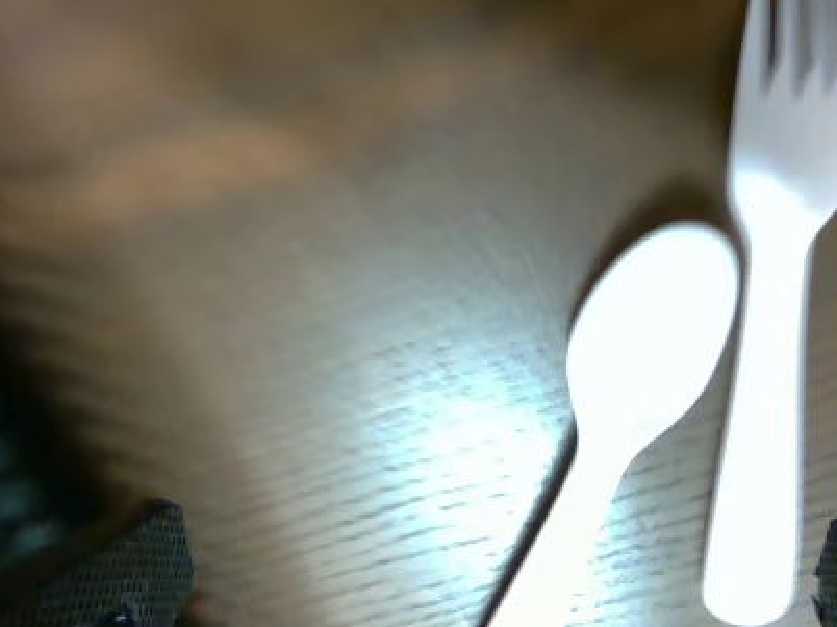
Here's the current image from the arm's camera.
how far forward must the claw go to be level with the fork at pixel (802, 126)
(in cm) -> 7 cm
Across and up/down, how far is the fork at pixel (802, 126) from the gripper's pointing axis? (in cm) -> 6 cm to the right, 5 cm up
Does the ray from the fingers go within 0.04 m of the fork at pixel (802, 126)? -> no
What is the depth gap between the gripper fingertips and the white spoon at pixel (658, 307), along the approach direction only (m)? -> 0.07 m
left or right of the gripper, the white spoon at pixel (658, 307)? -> right
